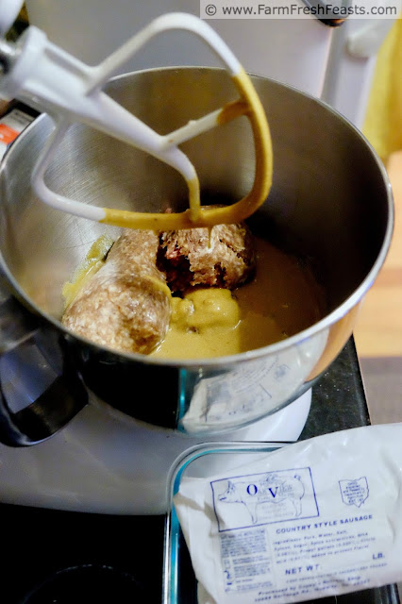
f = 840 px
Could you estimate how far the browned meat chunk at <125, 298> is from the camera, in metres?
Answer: 0.533 metres.
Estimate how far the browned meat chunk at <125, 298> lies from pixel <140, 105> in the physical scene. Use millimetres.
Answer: 131 millimetres.
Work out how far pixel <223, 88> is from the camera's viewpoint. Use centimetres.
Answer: 54.8 centimetres.
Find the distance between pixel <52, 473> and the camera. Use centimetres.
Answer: 50.6 centimetres.
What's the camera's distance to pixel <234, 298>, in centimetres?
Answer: 58.3 centimetres.
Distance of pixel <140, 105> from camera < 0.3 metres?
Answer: No.
